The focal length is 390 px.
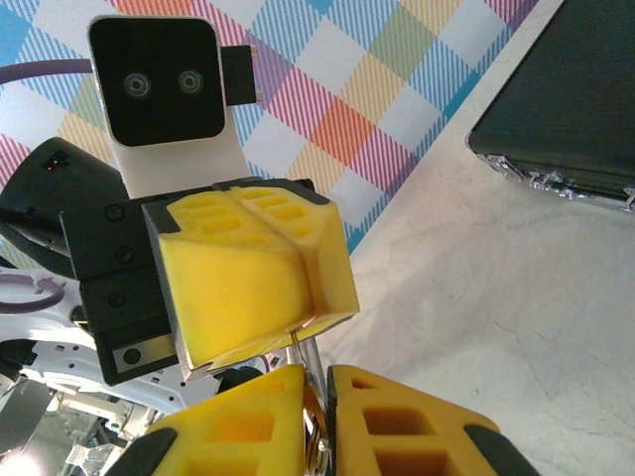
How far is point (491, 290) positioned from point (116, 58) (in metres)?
0.363

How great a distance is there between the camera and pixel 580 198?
1.092ft

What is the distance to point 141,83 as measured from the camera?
0.133 meters

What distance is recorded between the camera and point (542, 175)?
13.63 inches

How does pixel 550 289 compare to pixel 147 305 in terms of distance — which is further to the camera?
pixel 550 289

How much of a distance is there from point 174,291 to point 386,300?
17.91 inches

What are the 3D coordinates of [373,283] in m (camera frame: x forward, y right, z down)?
(0.575, 0.089, 0.065)

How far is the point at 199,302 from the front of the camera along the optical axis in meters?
0.090

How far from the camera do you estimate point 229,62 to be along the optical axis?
147 millimetres

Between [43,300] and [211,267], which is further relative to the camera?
[43,300]

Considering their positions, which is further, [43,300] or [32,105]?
[32,105]

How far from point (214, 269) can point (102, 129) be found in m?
0.655

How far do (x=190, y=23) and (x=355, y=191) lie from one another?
610mm

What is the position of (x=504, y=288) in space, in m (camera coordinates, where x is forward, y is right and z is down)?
(0.365, 0.180, 0.046)

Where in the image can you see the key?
(310, 377)

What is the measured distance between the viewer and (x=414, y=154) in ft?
2.358

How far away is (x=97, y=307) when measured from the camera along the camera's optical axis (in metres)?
0.134

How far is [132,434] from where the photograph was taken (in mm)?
1208
